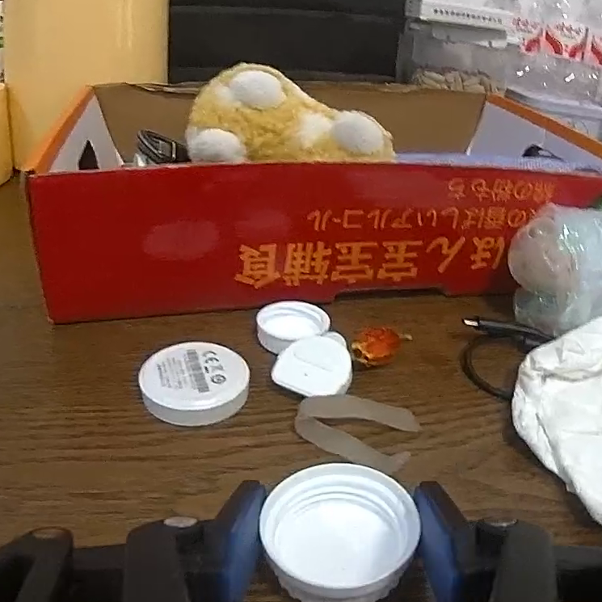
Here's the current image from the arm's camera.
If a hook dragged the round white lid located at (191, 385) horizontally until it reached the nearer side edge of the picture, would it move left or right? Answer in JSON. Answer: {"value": "left"}
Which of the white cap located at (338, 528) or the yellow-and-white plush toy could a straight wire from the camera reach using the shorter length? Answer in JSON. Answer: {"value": "the white cap"}
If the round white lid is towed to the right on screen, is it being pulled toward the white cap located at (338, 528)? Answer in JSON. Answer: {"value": "yes"}
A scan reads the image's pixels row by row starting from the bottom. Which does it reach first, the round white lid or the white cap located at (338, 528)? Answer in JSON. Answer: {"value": "the white cap"}
